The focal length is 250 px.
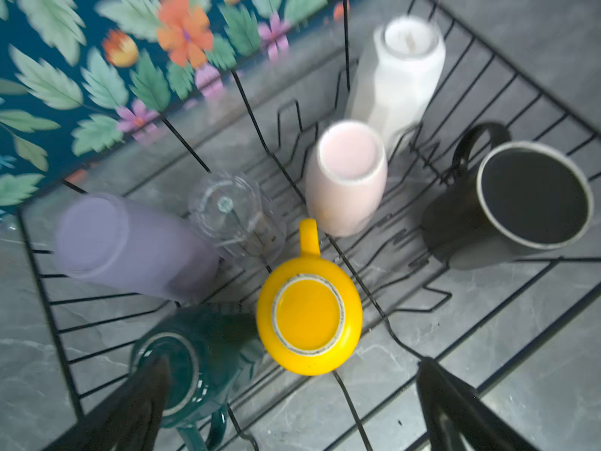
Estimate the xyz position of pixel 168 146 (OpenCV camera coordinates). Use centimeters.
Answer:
(-20.0, -11.1, 37.4)

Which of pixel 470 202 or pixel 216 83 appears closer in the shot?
pixel 470 202

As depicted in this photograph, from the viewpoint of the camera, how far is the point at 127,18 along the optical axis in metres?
0.289

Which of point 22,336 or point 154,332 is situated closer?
point 154,332

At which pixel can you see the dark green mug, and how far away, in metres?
(216, 339), 0.178 metres

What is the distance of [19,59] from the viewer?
263 mm

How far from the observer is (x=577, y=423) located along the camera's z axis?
0.253 meters

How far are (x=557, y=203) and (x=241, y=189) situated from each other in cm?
24.3

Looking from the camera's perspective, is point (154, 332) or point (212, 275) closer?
point (154, 332)

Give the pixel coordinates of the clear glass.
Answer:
(235, 214)

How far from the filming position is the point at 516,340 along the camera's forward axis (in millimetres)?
276

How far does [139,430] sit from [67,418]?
340mm

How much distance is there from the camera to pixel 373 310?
292 mm

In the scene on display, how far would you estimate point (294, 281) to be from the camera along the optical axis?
184mm

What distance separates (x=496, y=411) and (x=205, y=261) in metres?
0.333

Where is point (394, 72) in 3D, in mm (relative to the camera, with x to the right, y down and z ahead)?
(78, -119, 214)

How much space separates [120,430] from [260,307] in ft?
0.399

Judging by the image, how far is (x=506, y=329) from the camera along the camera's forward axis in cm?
27.9

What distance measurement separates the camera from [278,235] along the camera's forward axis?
0.271 meters

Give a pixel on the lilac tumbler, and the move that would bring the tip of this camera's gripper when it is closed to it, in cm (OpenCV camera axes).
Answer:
(130, 246), offset (-11.8, -3.8, 8.3)
